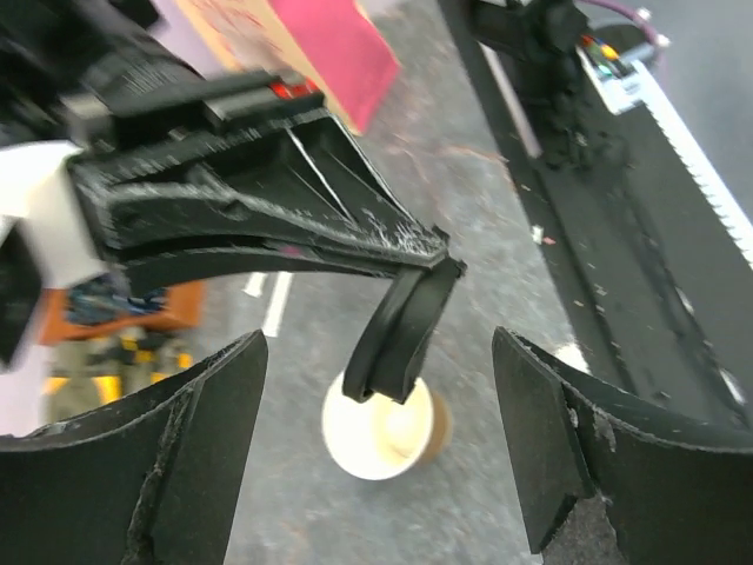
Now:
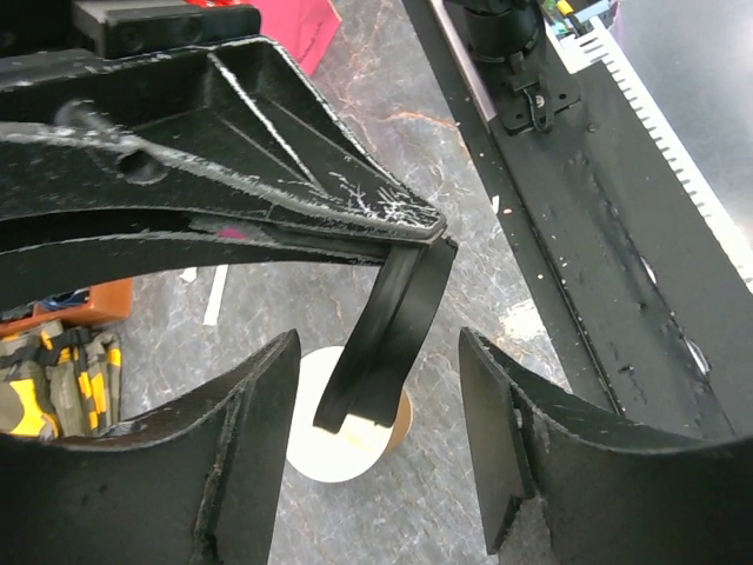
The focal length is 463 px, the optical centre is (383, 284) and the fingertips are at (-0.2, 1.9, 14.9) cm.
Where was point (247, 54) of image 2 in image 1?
[314, 125]
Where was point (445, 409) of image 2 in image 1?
[482, 424]
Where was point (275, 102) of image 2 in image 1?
[333, 155]
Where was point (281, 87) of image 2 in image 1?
[337, 145]
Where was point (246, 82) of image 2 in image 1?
[311, 142]
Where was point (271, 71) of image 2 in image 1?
[330, 133]
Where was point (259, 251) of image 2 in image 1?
[309, 264]
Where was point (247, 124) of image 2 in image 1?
[308, 175]
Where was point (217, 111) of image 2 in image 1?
[288, 163]
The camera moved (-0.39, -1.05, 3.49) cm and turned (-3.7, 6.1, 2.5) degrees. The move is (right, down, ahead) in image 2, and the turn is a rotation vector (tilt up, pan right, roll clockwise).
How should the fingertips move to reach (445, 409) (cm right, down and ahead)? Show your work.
In image 1: (482, 424)
Lens distortion: small
Corrected for the turn = (482, 424) rotated by (3.7, -6.1, -2.5) degrees = (435, 387)
Shift in y = 387 − 409 = -22 px
Pixels from centre = 387 − 284 = 103 px
Depth = (focal length × move down − pixels from centre × move ahead) ÷ shift = (463 × (-1.05) − 103 × 3.49) ÷ (-22) = (-486.15 − 359.47) ÷ (-22) = -845.62 ÷ (-22) = 38.4 cm
Right of the camera = (x − centre x) × depth ÷ focal length = (445 − 383) × 38.4 ÷ 463 = 5.1 cm
Down from the camera = (y − centre y) × depth ÷ focal length = (409 − 284) × 38.4 ÷ 463 = 10.4 cm
Offset = (right, down, depth) − fingertips = (5.1, 10.4, 38.4) − (-0.2, 1.9, 14.9) = (5.3, 8.5, 23.5) cm
Would the fingertips close on that exact spot? no
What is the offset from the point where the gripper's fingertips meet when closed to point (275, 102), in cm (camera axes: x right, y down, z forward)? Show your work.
In image 1: (333, 155)
Lens distortion: too large to triangulate
Depth by eye ≈ 14.5 cm
Right of the camera = (x − centre x) × depth ÷ focal length = (275 − 383) × 14.5 ÷ 463 = -3.4 cm
Down from the camera = (y − centre y) × depth ÷ focal length = (102 − 284) × 14.5 ÷ 463 = -5.7 cm
Offset = (right, down, depth) − fingertips = (-3.4, -5.7, 14.5) − (-0.2, 1.9, 14.9) = (-3.2, -7.6, -0.4) cm
Would the fingertips close on that exact spot? no
